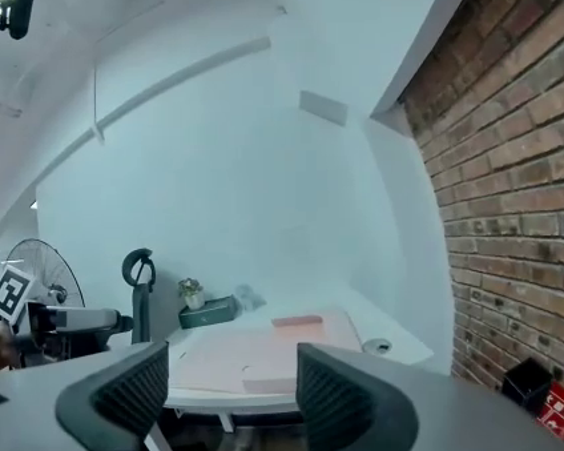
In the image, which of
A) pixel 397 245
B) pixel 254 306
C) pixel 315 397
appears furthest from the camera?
pixel 254 306

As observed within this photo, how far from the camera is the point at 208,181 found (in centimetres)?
91.6

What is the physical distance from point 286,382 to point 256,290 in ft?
1.962

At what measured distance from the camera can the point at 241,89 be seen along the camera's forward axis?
93.7 cm

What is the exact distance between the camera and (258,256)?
899 mm

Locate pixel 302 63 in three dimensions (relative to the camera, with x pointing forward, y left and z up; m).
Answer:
(0.799, -0.127, 0.727)

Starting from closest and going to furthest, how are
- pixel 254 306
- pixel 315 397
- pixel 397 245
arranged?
pixel 315 397 < pixel 397 245 < pixel 254 306

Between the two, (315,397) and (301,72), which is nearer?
(315,397)

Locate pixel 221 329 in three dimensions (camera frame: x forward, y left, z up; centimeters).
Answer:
(67.7, 21.6, -39.6)

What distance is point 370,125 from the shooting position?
2.525ft

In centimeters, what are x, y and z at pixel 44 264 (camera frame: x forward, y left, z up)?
(71.1, 150.2, -22.8)

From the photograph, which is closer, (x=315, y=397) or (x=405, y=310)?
(x=315, y=397)

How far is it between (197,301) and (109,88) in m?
1.517

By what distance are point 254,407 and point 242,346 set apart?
22.6 centimetres

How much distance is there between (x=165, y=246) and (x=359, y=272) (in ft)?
3.100

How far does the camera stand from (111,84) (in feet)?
2.970

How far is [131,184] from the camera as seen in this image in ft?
3.023

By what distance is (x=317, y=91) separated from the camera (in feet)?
2.576

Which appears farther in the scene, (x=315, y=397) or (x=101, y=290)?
(x=101, y=290)

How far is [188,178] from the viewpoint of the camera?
3.009 feet

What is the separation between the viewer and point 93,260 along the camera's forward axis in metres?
0.901

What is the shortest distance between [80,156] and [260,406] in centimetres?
173.8

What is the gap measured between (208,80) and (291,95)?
475 mm
